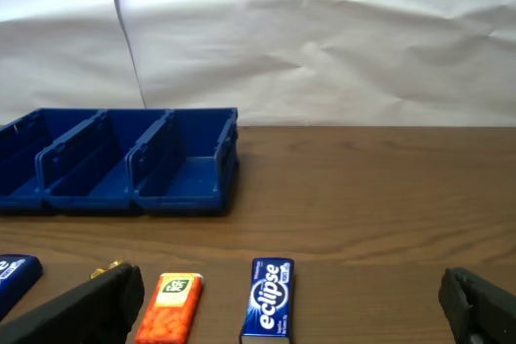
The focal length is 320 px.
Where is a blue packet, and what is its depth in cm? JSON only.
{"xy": [267, 328], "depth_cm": 23.9}
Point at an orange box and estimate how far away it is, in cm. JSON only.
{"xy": [168, 317], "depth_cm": 25.5}
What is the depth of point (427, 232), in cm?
36.2
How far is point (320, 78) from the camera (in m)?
0.573
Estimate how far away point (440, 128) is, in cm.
61.3
